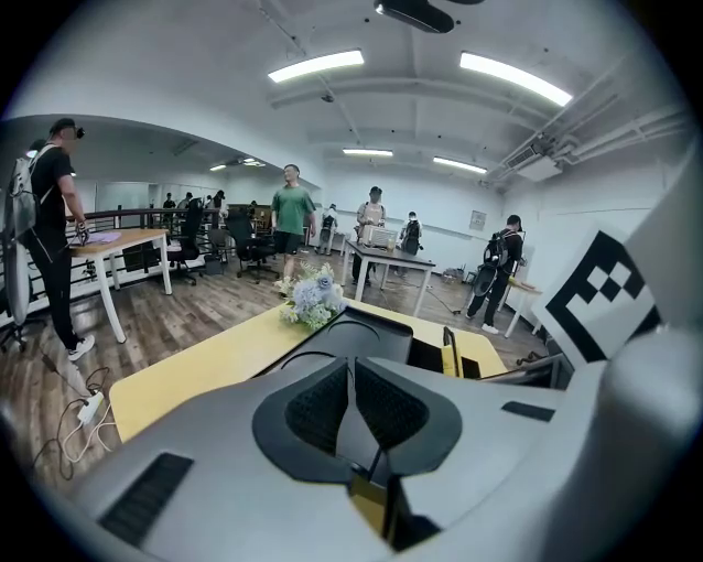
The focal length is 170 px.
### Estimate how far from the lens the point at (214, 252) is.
2368 mm

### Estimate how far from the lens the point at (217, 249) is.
2338 mm

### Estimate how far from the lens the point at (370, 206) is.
2585 mm

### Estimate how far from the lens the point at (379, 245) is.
2083 mm

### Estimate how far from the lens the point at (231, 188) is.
5034 mm

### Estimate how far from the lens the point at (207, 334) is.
1091 mm

